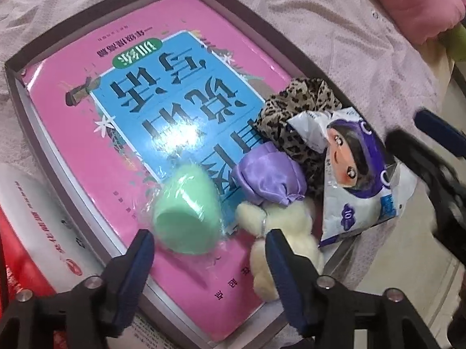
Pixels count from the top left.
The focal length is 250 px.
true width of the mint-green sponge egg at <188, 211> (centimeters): 4.2
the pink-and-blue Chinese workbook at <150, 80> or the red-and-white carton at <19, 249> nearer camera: red-and-white carton
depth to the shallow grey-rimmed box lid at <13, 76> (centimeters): 15.7
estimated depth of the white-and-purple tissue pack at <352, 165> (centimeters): 14.2
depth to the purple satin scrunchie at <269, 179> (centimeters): 15.0
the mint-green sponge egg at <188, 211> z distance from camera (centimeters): 13.4
